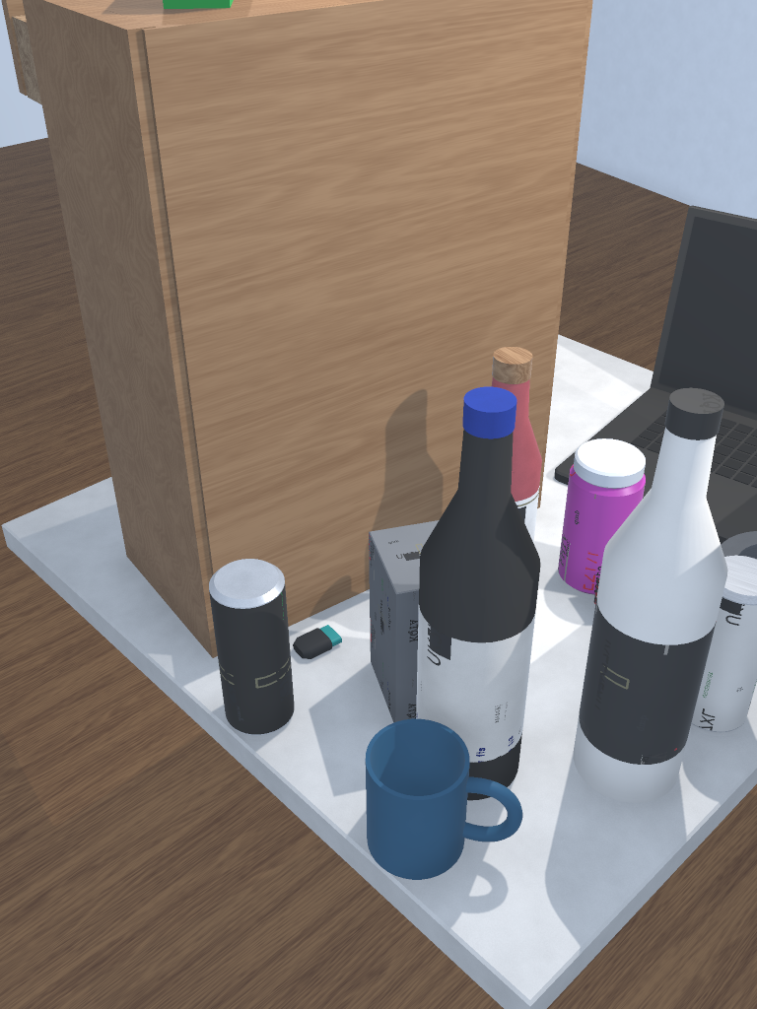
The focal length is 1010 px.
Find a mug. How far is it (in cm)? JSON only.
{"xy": [428, 821], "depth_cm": 62.9}
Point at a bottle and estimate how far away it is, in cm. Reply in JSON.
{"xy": [479, 599], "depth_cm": 60.9}
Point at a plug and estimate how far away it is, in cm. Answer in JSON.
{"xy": [316, 641], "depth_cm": 83.3}
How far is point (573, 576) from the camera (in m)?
0.891
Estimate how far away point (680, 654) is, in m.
0.632
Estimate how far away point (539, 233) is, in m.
0.823
